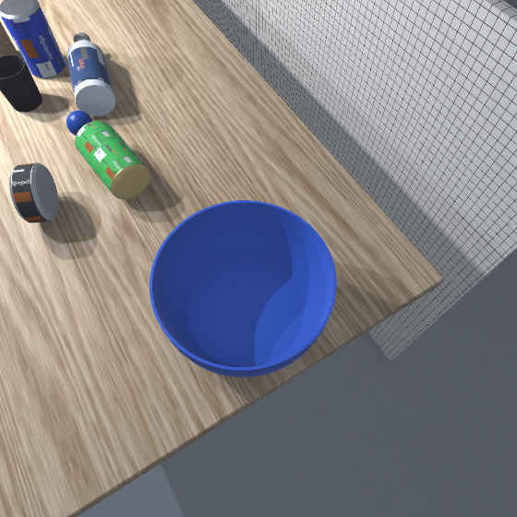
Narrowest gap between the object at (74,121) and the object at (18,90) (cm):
9.2 centimeters
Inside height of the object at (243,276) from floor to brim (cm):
9.9 centimeters
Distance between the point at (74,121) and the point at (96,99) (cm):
6.1 centimeters
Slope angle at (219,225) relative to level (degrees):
82°
